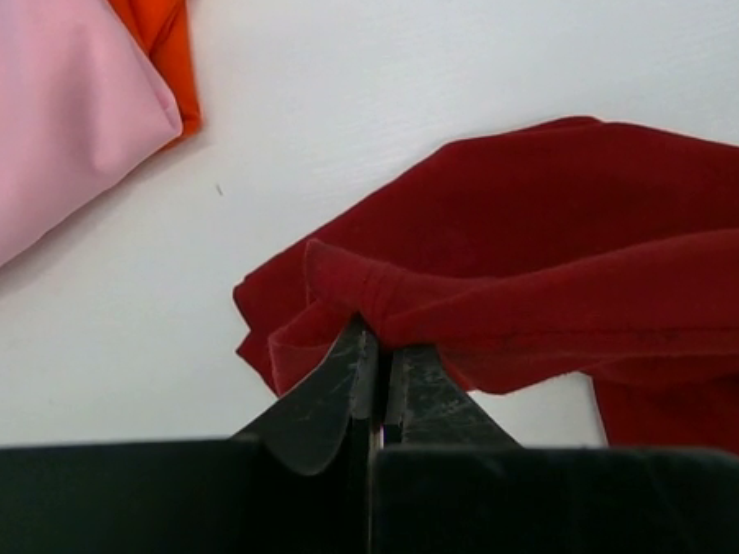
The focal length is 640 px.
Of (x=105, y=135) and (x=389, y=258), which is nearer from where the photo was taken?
(x=389, y=258)

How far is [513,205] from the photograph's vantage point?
0.961 feet

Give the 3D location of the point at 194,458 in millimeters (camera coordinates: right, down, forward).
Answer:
(-9, 10, 35)

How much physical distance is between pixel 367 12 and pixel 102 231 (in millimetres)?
192

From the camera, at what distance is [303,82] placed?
34.1 cm

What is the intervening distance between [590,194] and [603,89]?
5.6cm

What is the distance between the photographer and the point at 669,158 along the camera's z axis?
0.27 m

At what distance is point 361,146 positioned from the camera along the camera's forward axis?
33.0 cm

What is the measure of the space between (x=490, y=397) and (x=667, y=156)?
137mm

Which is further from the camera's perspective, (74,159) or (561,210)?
(74,159)

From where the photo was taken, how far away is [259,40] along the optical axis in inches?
13.76

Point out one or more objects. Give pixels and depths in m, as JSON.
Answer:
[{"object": "dark red shirt", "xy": [679, 261], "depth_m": 0.187}]

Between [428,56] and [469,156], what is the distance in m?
0.06

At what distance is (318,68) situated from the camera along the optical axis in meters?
0.34

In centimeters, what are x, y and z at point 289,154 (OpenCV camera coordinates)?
(-4.2, -6.5, 34.2)

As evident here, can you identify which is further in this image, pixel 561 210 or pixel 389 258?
pixel 389 258

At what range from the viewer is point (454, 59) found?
31.7 cm

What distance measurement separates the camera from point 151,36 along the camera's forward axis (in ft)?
1.14
